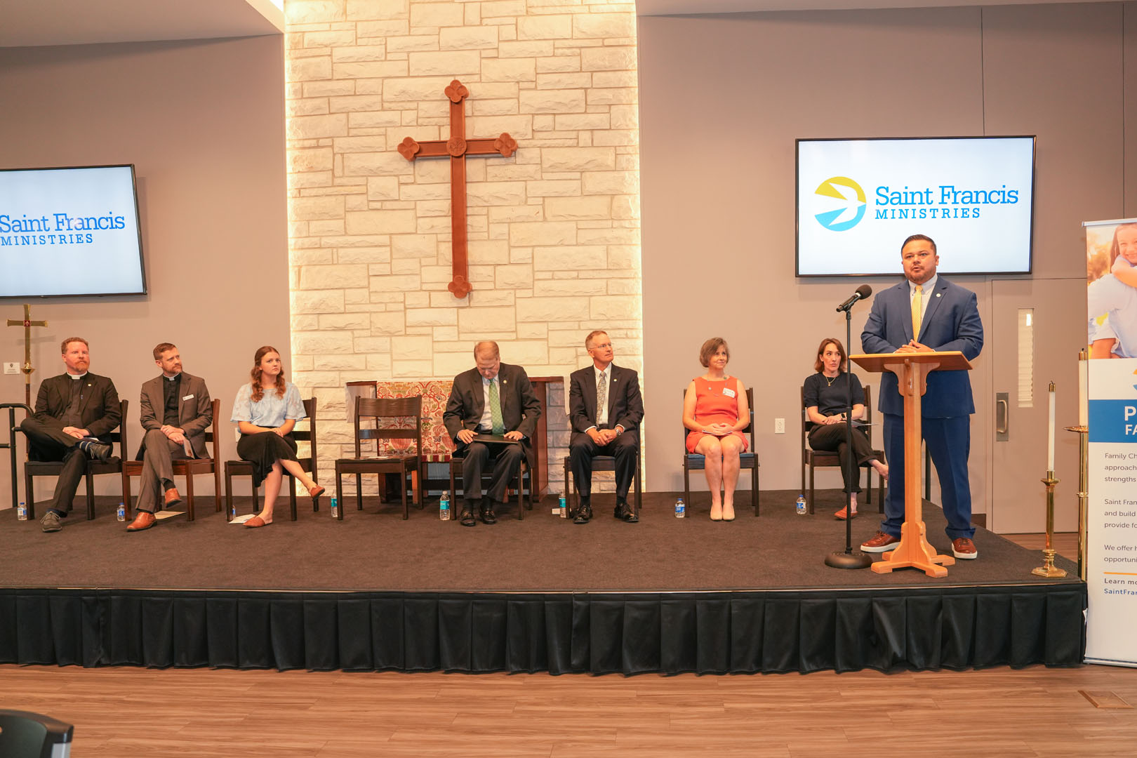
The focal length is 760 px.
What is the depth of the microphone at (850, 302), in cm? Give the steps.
Edges: (842, 312), (870, 285)
True span parallel to the image plane ~ 16.7 cm
Span in pixels = sqrt((870 - 842)**2 + (312 - 285)**2) = 39 px
Depth = focal length * true span / span in pixels = 760 * 16.7 / 39 = 325.4 cm
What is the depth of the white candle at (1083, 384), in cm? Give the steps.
Edges: (1083, 349), (1082, 427)
True span parallel to the image plane ~ 34.2 cm
Span in pixels = sqrt((1083 - 1082)**2 + (427 - 349)**2) = 78 px
Depth = focal length * true span / span in pixels = 760 * 34.2 / 78 = 333.2 cm
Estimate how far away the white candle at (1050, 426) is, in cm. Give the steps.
Edges: (1052, 382), (1050, 472)
True span parallel to the image plane ~ 39.1 cm
Span in pixels = sqrt((1052 - 1050)**2 + (472 - 382)**2) = 90 px
Depth = focal length * true span / span in pixels = 760 * 39.1 / 90 = 330.2 cm
